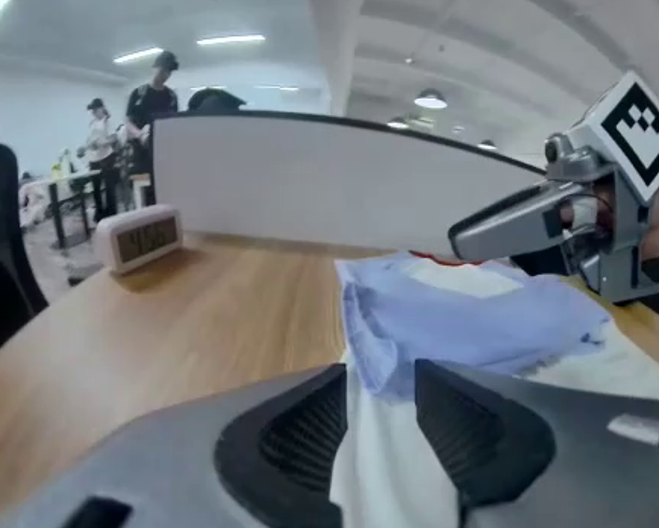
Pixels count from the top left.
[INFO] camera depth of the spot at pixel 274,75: 151.6 inches
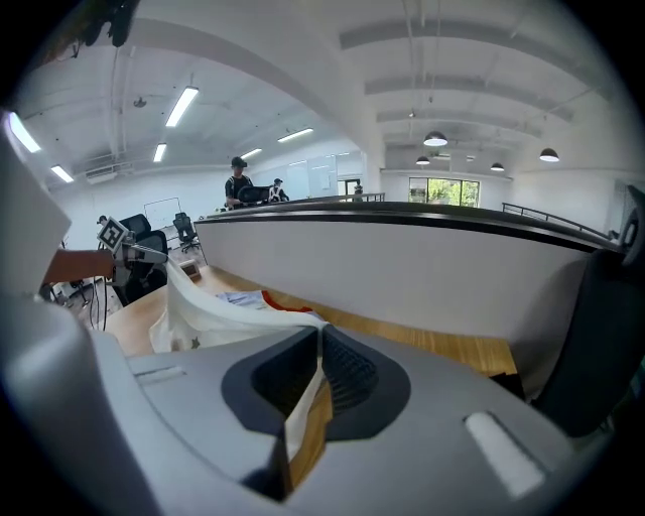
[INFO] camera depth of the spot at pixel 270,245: 16.8 inches
